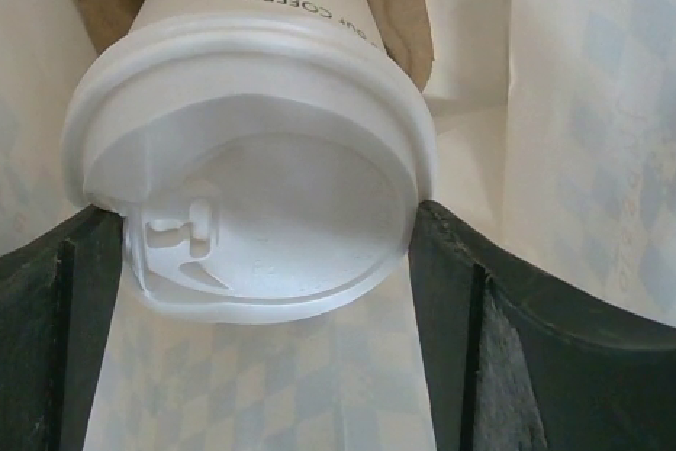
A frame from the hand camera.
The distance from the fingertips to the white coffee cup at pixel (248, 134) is 1.3 inches.
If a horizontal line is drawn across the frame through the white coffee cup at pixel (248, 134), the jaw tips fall below it.
